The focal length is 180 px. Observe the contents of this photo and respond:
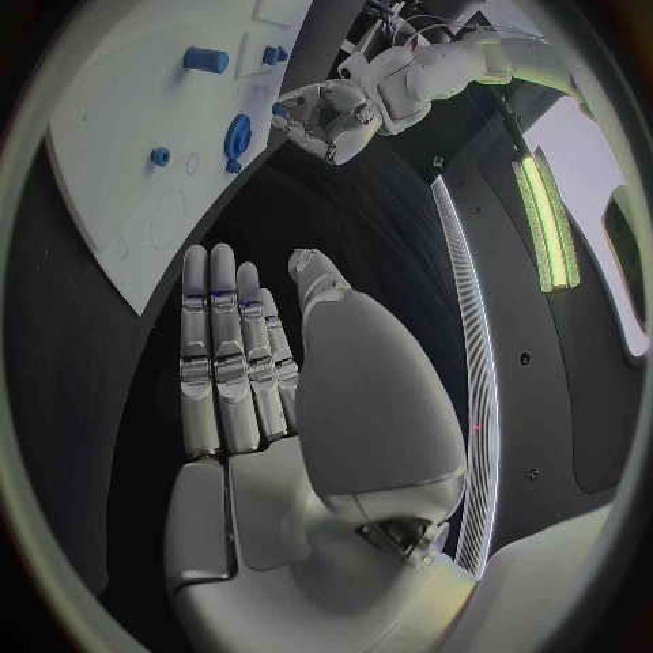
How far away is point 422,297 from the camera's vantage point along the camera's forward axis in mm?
1208

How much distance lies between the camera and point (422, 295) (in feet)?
3.984

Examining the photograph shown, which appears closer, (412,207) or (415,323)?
(415,323)

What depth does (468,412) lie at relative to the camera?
122.8cm

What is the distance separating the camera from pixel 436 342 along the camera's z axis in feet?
3.849

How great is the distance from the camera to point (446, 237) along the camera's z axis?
7.045ft

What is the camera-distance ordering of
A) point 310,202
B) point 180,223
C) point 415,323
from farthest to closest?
point 415,323 → point 310,202 → point 180,223

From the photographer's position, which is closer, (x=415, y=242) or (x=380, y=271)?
(x=380, y=271)

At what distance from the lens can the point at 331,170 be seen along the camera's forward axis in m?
0.991

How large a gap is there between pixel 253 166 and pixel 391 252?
972 millimetres

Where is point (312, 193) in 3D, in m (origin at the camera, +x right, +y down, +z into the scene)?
(-0.045, -0.517, 0.806)

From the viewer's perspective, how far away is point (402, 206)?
149.4 cm

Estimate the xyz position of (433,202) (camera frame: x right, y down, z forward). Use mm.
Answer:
(1860, -1654, 2446)

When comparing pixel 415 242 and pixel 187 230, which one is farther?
pixel 415 242

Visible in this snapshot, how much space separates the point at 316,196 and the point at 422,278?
97.4 centimetres

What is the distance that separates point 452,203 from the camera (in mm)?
2140

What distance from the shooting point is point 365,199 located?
1.115 metres

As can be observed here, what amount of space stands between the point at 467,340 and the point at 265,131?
213.6cm

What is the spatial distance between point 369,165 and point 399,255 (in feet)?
2.641

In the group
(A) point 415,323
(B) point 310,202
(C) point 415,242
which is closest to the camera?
(B) point 310,202

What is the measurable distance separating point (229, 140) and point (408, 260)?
51.73 inches

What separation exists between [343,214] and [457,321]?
59.25 inches

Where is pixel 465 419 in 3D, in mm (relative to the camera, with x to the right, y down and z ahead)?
(1214, 630, 1178)
